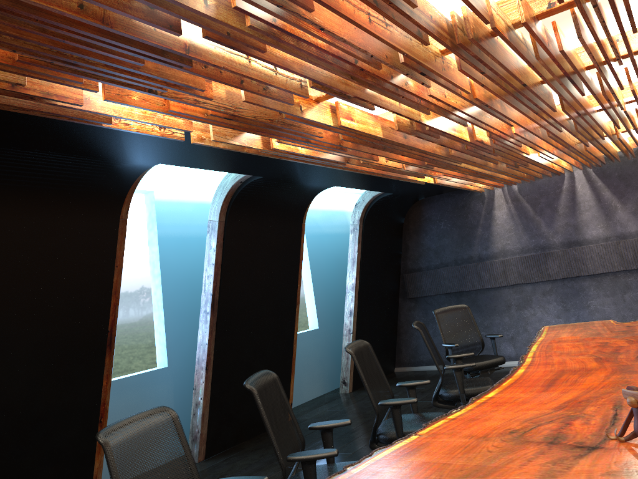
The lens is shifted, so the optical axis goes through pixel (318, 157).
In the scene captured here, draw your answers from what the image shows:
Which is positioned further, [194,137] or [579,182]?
[579,182]

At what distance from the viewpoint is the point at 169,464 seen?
8.90ft

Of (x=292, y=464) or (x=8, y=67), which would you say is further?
(x=292, y=464)

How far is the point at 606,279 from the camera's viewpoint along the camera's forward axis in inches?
334

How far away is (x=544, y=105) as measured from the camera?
485 cm

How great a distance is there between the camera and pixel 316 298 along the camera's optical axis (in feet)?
31.6

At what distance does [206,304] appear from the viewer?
6.42 m

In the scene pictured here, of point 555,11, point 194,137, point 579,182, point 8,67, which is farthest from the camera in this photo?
point 579,182

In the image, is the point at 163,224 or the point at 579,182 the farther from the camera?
the point at 579,182

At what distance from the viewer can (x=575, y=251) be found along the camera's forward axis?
874cm

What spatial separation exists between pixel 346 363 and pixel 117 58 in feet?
24.9

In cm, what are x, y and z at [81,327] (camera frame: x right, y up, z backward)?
(-217, -156, -500)

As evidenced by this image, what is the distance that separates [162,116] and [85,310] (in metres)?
2.40

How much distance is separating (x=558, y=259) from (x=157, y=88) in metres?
7.79

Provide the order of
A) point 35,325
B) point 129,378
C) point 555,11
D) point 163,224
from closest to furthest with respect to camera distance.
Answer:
point 555,11, point 35,325, point 129,378, point 163,224

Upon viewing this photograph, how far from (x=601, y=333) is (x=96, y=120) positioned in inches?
211

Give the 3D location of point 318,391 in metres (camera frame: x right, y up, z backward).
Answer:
(-0.02, -3.86, -9.04)

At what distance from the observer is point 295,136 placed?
448 cm

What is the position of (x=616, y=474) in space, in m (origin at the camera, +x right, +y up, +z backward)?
(1.17, -1.25, -2.16)

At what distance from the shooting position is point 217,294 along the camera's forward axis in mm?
6446

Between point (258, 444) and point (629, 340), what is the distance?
429 centimetres

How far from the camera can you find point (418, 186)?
861 centimetres

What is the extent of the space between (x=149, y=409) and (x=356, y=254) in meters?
6.48
